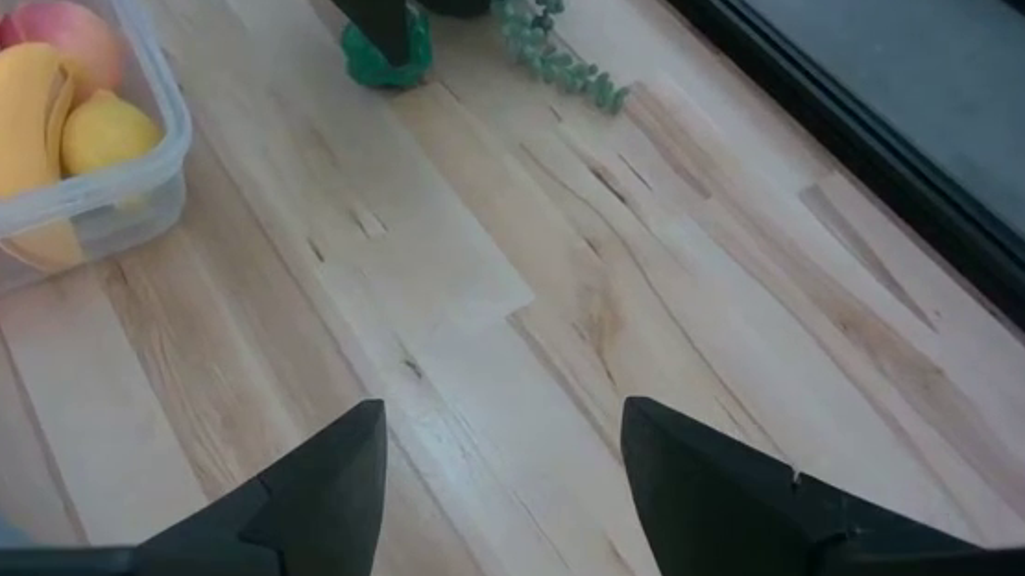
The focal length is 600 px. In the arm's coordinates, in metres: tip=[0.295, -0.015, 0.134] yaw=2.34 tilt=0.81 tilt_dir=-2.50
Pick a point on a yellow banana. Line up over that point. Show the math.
Yellow banana: at (6, 119)
Going straight down, the gripper lands at: (428, 520)
Offset right in the image ~ -0.177 m
Offset up in the image ~ 0.145 m
Image right, in the arm's axes = (cos(yaw), sin(yaw)) = (cos(2.34), sin(2.34)) = (-0.696, 0.718)
Image up, in the arm's axes = (-sin(yaw), cos(yaw)) = (-0.718, -0.696)
Move = offset right * image right + offset up * image up = -0.177 * (-0.696, 0.718) + 0.145 * (-0.718, -0.696) = (0.019, -0.228) m
New position = tip + move = (0.295, -0.015) + (0.019, -0.228) = (0.314, -0.243) m
Distance to move = sqrt(0.019**2 + (-0.228)**2) = 0.229 m
Already lined up (within 0.02 m)? 0.229 >= 0.02, so no
